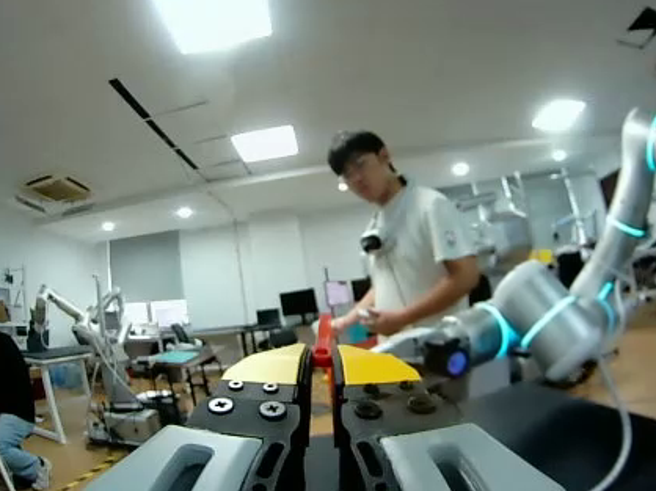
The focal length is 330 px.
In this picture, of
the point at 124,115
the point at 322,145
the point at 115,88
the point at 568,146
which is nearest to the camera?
the point at 115,88

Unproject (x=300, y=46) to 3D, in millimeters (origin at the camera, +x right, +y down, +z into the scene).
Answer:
(-177, -1267, 1850)

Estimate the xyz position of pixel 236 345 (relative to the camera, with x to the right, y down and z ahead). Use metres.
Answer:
(-1.398, 1.577, 4.854)

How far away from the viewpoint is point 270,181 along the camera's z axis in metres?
3.856

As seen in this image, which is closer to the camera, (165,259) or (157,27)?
(157,27)

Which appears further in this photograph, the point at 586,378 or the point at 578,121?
the point at 578,121

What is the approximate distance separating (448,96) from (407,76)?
1.953ft

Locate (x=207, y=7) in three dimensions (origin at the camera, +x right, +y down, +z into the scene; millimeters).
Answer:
(-612, -1176, 1271)

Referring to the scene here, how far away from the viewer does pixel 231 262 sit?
5120 millimetres

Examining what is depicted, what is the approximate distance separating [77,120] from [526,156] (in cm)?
561.7

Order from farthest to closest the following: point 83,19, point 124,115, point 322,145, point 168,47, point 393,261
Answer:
1. point 322,145
2. point 124,115
3. point 168,47
4. point 83,19
5. point 393,261

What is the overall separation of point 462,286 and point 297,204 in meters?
4.275

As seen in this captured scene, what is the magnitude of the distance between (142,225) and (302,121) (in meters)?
3.229

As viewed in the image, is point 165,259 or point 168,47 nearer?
point 168,47

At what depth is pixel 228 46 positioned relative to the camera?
1.715 meters

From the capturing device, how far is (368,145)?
951mm

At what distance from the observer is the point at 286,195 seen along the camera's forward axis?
444.2cm

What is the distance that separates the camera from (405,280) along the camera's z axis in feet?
3.121

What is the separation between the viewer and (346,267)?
16.640 ft

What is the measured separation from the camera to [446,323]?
1.615 ft

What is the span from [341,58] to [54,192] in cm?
350.8

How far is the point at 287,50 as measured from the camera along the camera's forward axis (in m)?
1.874

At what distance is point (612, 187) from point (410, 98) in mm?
4919
